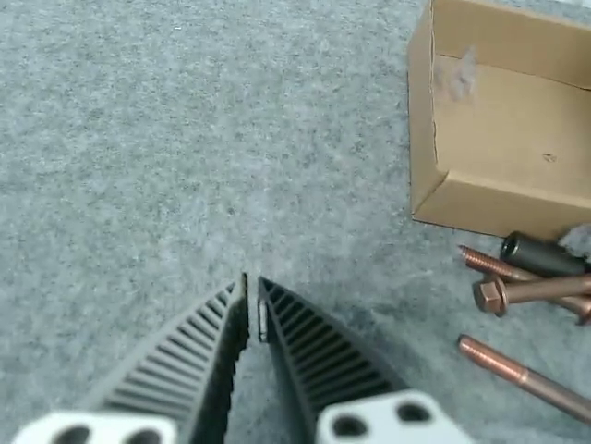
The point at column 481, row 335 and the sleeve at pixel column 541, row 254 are 5.1 centimetres apart.
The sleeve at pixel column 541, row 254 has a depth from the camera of 20.3 centimetres.
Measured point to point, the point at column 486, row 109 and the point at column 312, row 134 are 12.1 centimetres apart.
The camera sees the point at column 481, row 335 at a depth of 19.2 centimetres.
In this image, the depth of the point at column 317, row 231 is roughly 21.1 centimetres.
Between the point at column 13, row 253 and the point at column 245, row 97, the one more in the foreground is the point at column 13, row 253.
